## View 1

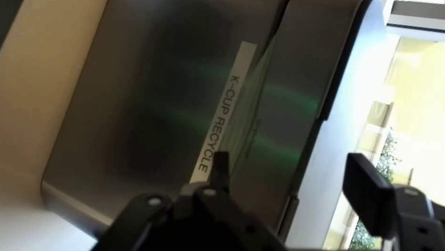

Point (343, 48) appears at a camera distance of 22.4 centimeters.
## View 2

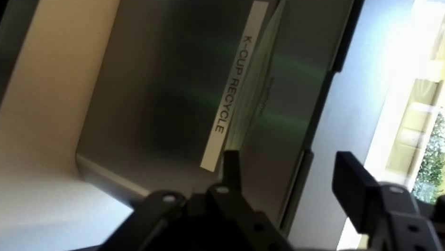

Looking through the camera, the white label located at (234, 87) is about 25.0 centimeters away.
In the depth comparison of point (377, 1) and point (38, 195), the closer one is point (377, 1).
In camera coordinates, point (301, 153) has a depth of 21.5 centimeters.
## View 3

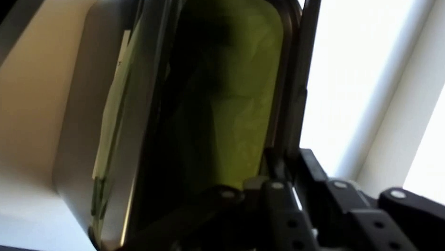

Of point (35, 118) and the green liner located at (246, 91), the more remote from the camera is point (35, 118).
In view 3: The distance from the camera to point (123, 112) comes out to 26.2 centimeters.
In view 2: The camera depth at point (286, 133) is 22.2 centimeters.
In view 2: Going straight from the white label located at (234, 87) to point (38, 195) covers 21.3 centimeters.
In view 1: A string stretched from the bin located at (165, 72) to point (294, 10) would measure 10.9 centimeters.
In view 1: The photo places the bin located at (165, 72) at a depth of 27.9 centimeters.
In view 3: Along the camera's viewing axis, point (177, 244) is 9.4 centimeters out.
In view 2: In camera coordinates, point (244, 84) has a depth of 24.6 centimeters.
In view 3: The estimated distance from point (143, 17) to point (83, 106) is 13.1 centimeters.
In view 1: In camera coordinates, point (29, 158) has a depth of 30.0 centimeters.
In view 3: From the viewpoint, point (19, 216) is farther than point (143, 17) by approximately 13.1 centimeters.
